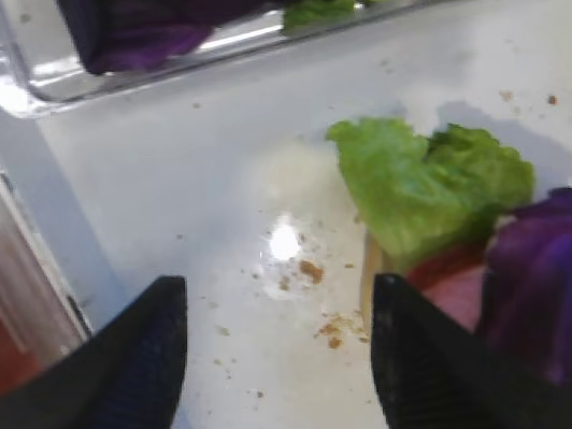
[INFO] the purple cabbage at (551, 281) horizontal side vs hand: Right
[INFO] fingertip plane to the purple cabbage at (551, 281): 0.036 m
